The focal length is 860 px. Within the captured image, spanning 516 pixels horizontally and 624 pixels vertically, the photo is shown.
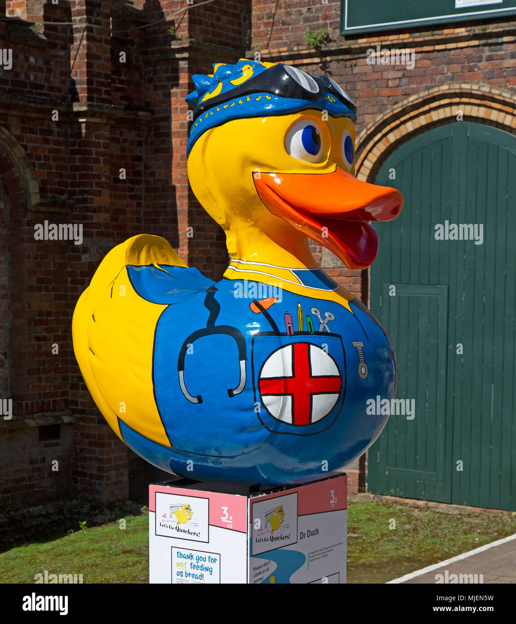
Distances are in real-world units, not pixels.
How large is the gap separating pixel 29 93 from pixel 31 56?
1.21ft

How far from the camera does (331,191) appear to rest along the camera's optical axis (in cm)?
387

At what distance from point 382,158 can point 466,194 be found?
104cm

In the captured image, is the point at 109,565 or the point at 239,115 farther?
the point at 109,565

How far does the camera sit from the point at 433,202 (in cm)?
894

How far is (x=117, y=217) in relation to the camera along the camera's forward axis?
9258 mm

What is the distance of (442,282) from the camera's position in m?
8.92

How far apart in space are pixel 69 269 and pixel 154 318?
5159 millimetres

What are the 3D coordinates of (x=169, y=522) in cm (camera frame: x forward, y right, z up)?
(416, -43, -103)

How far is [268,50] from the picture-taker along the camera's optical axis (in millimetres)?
9664

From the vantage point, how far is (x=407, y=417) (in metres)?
9.11

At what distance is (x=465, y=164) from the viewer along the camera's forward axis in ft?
28.7

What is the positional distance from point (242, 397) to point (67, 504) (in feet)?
18.9

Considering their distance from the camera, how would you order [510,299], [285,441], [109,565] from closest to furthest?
[285,441] < [109,565] < [510,299]

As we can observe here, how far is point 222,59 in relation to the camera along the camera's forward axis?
31.1ft

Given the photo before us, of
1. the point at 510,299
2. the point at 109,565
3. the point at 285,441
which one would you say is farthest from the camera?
the point at 510,299

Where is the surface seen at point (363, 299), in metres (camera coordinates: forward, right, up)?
(9.38, 1.16, 0.14)

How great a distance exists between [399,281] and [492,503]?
8.15 ft

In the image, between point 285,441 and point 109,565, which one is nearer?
point 285,441

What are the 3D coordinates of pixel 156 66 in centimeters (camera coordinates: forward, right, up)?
(936, -111, 269)

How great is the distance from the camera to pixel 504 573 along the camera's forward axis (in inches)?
272

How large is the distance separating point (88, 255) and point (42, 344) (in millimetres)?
1011

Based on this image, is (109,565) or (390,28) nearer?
(109,565)
